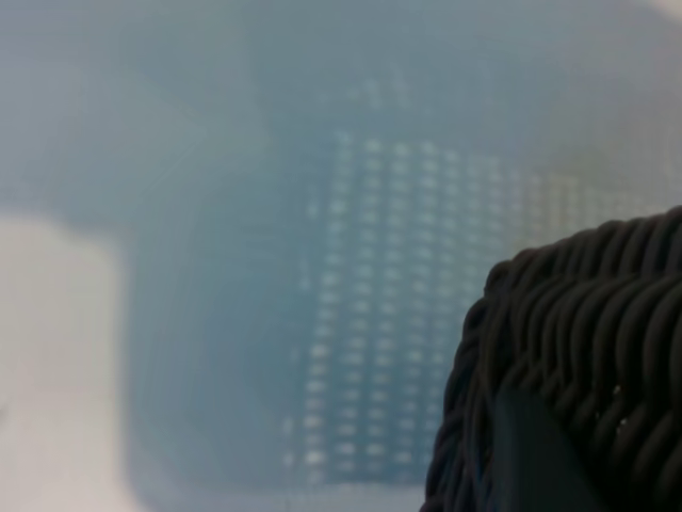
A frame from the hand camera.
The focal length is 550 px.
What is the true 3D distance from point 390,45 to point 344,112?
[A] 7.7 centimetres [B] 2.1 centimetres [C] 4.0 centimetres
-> C
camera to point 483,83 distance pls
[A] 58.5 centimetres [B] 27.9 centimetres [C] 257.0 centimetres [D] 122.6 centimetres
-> B
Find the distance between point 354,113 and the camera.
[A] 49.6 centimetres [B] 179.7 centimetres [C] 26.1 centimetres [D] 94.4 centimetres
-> C
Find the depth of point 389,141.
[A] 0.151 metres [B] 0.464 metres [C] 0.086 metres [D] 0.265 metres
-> D
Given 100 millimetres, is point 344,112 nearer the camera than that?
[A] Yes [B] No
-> B
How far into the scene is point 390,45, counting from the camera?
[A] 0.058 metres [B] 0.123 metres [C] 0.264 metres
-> C
